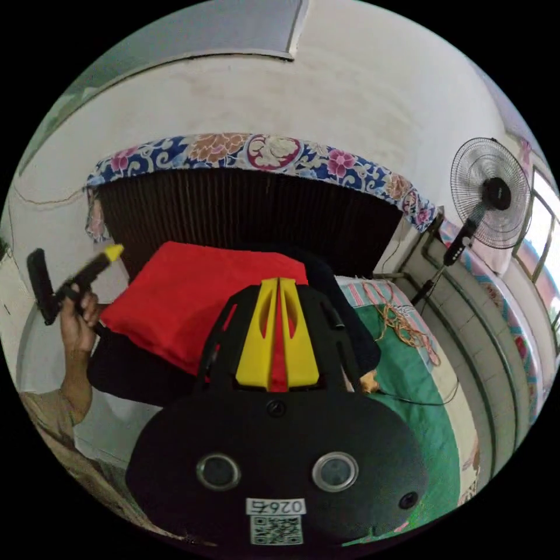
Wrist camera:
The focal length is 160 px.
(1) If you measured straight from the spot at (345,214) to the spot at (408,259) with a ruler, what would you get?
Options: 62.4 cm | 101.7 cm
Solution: 101.7 cm
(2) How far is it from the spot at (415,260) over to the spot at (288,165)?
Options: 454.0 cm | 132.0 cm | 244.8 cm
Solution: 132.0 cm
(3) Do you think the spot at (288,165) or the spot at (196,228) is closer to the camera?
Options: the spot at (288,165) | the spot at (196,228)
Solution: the spot at (288,165)
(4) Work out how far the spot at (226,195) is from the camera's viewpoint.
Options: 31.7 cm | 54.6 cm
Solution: 54.6 cm
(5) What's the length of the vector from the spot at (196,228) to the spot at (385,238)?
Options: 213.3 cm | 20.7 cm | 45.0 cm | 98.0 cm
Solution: 98.0 cm
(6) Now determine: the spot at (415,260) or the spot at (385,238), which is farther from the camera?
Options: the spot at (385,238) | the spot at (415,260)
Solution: the spot at (415,260)
